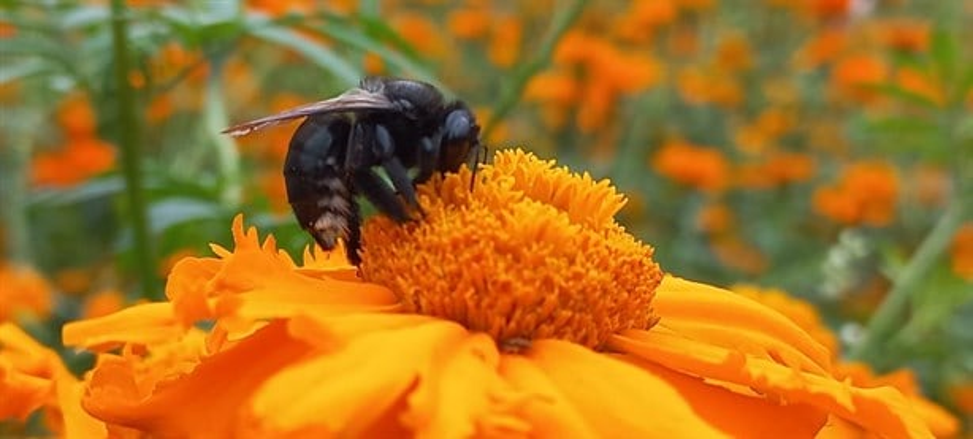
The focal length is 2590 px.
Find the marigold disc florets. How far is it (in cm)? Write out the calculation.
Position in the image: (517, 255)
Endpoints: (365, 236), (660, 274)
Span in pixels = sqrt((660 - 365)**2 + (274 - 236)**2) = 297 px
True span ~ 1.9 cm
Distance from the camera = focal length * true span / span in pixels = 2590 * 1.9 / 297 = 16.6 cm
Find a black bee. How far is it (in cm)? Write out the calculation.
Position in the image: (366, 148)
Endpoints: (287, 186), (471, 113)
Span in pixels = sqrt((471 - 287)**2 + (186 - 113)**2) = 198 px
True span ~ 1.3 cm
Distance from the camera = focal length * true span / span in pixels = 2590 * 1.3 / 198 = 17.0 cm
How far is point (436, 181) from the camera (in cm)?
17.1
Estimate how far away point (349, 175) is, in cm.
17.3
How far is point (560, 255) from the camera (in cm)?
16.3
